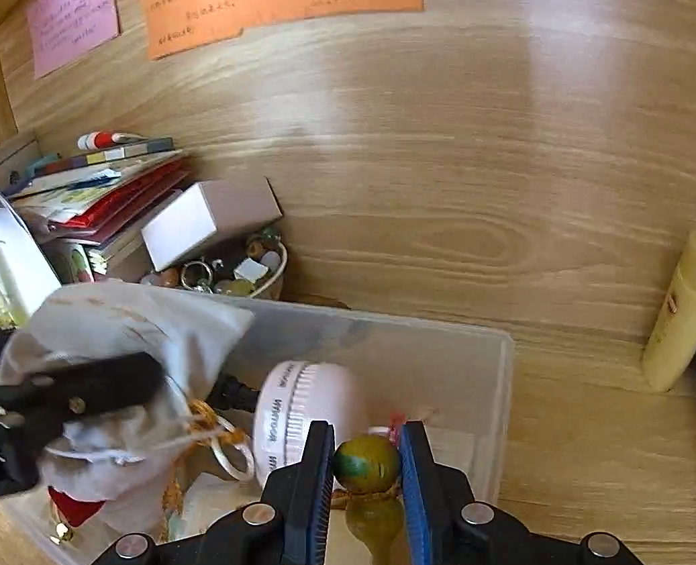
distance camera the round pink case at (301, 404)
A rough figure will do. 14 cm
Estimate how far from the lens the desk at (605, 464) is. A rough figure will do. 18 cm
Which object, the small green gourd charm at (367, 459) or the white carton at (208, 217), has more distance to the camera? the white carton
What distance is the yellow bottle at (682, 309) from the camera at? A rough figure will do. 18 cm
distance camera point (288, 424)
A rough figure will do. 14 cm
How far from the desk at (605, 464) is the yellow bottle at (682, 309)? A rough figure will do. 10 cm
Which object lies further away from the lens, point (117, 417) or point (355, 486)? point (117, 417)
